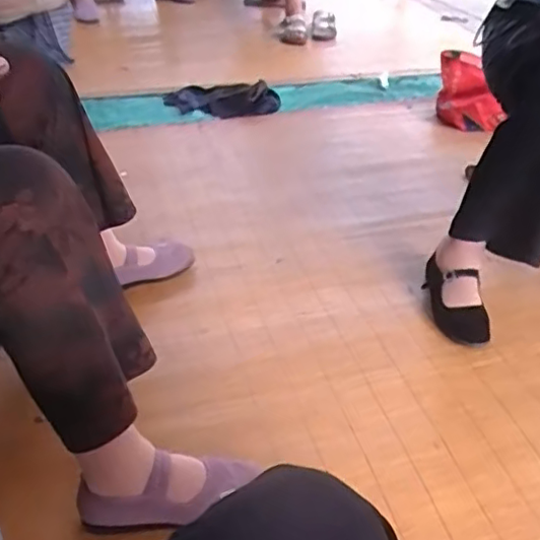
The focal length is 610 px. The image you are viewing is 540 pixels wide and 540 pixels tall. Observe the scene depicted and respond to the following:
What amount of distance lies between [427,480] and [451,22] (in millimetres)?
2301

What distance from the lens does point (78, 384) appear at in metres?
0.632

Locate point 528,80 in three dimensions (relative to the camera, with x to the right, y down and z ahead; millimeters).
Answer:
(393, -287, 933)

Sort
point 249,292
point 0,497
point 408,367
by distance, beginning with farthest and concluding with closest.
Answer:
point 249,292
point 408,367
point 0,497

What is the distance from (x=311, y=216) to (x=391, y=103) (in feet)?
2.314

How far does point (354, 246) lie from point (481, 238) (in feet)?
0.934

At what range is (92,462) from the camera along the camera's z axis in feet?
2.359

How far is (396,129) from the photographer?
173.9 centimetres

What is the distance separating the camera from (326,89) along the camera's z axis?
192.9 centimetres

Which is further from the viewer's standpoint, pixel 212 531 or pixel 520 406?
pixel 520 406

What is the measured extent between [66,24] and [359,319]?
160.9cm

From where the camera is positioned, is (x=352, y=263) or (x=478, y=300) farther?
(x=352, y=263)

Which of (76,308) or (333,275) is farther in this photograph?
(333,275)

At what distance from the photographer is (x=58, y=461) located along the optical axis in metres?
0.856

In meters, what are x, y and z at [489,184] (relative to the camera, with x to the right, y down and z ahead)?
(0.363, -0.142, 1.012)

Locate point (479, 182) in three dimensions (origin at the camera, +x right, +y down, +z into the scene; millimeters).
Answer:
(353, -148, 1032)

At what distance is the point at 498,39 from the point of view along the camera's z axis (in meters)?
1.096

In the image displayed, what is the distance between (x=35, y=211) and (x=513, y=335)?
796mm

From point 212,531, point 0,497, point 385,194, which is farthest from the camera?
point 385,194

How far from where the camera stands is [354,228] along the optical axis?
1.322 meters

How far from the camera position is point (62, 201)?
0.626m

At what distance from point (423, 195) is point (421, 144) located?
0.308m

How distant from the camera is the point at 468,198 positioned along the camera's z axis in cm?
105.3
